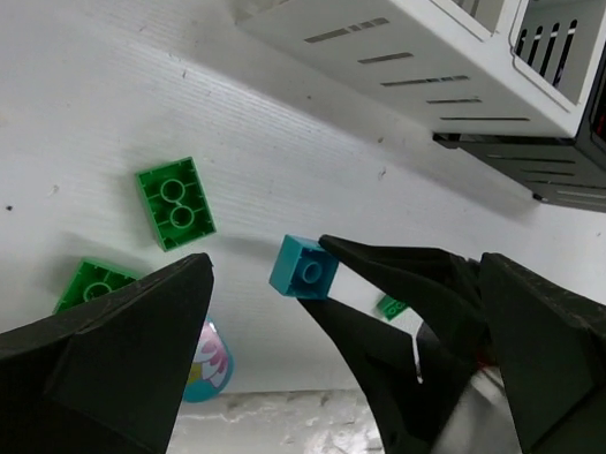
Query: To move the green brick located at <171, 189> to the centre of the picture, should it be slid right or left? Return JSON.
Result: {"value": "right"}
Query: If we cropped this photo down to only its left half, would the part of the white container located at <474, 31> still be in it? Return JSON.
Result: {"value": "no"}
